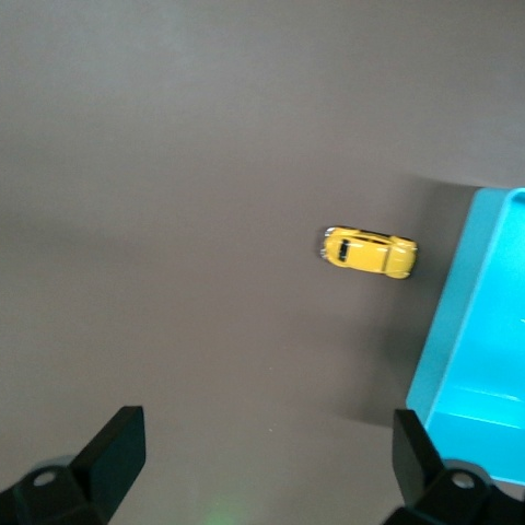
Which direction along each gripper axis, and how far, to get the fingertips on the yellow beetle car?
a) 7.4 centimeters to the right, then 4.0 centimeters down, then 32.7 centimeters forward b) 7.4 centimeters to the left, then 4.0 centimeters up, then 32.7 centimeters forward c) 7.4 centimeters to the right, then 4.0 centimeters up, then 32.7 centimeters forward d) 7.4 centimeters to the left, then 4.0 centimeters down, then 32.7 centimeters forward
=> c
